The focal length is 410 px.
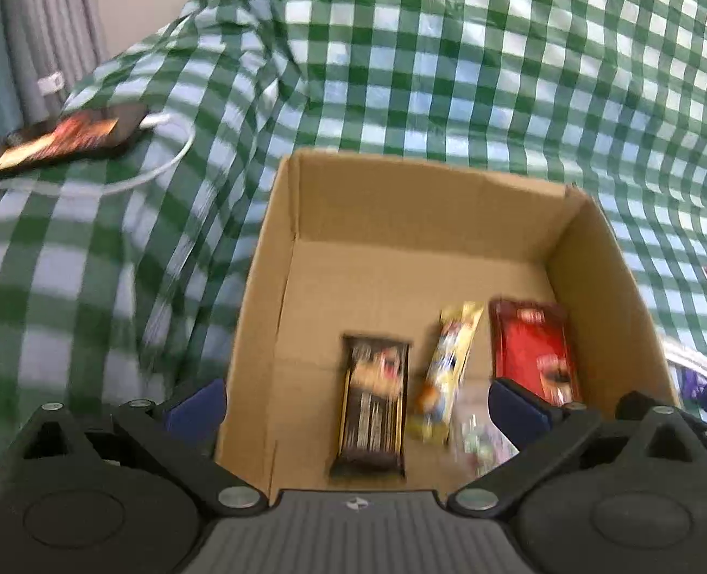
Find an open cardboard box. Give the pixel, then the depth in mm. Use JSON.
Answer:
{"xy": [425, 202], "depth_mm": 350}

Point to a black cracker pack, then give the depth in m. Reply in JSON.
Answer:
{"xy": [374, 402], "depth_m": 0.280}

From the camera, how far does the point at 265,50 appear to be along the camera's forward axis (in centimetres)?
45.4

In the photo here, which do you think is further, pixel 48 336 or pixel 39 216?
pixel 39 216

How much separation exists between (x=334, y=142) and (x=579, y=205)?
338 mm

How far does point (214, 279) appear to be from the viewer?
37.8 centimetres

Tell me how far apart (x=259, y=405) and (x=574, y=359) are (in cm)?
27.5

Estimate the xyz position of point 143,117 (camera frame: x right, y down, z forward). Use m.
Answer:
(-0.168, -0.134, 0.270)

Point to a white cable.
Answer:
(154, 172)

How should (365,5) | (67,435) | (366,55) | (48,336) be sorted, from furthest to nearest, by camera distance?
(366,55), (365,5), (48,336), (67,435)

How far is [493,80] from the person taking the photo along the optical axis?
0.492m

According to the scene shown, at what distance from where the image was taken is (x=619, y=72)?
44.5 centimetres

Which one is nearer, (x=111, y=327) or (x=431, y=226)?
(x=111, y=327)

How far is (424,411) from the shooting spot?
0.279m

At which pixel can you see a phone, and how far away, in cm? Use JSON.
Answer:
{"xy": [64, 145], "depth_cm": 24.5}

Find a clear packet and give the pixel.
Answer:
(474, 440)

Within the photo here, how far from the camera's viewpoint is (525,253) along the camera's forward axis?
0.390 metres

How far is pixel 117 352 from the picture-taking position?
22.7cm

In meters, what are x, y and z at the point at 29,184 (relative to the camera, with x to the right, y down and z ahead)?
(-0.245, -0.076, 0.224)

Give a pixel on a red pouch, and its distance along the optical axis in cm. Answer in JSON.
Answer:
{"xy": [534, 354], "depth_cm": 32.2}

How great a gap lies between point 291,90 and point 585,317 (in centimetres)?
46.3

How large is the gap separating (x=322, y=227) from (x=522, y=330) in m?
0.208

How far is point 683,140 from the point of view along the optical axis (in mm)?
488
